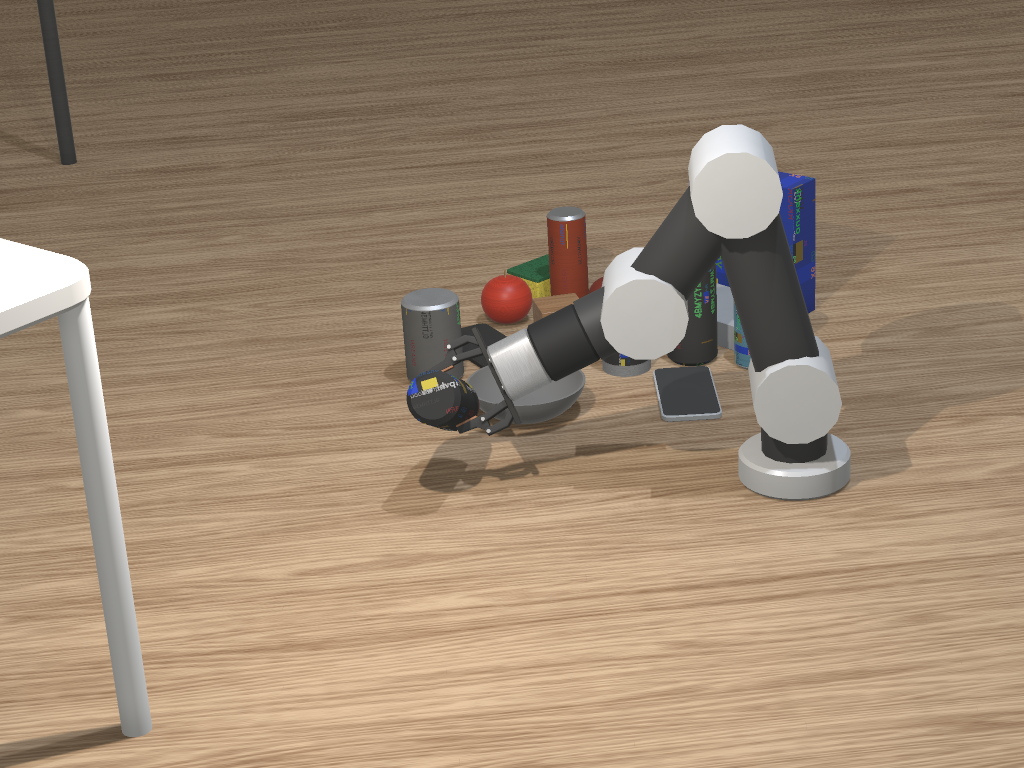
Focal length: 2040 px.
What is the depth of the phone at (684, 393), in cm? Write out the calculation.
True size ≈ 7.3 cm
Endpoints: (657, 395), (716, 392)
Apparent size = √((716 − 657)² + (395 − 392)²) = 59 px
Depth = focal length × true size / apparent size = 2040 × 7.3 / 59 = 252.4 cm
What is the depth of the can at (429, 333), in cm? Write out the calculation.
True size ≈ 7.1 cm
Endpoints: (404, 336), (460, 331)
Apparent size = √((460 − 404)² + (336 − 331)²) = 56 px
Depth = focal length × true size / apparent size = 2040 × 7.1 / 56 = 258.6 cm
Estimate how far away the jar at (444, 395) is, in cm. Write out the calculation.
True size ≈ 5.8 cm
Endpoints: (434, 426), (451, 375)
Apparent size = √((451 − 434)² + (426 − 375)²) = 54 px
Depth = focal length × true size / apparent size = 2040 × 5.8 / 54 = 219.1 cm
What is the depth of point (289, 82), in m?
4.059
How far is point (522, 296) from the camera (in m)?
2.755
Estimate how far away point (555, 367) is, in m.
2.246
